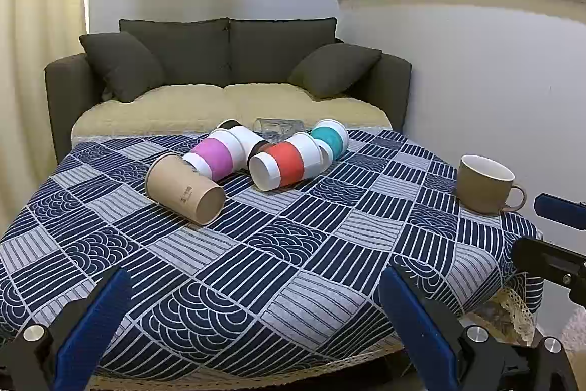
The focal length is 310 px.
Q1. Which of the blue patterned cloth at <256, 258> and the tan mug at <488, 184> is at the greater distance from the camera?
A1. The tan mug.

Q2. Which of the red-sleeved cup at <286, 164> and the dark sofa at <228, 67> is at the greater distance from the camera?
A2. The dark sofa.

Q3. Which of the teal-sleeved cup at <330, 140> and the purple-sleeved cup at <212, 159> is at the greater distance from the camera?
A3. The teal-sleeved cup.

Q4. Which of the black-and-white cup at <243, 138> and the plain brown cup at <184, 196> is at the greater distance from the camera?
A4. The black-and-white cup.

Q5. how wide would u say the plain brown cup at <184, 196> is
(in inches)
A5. ~2.2 inches.

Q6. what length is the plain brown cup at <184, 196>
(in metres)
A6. ~0.103 metres.

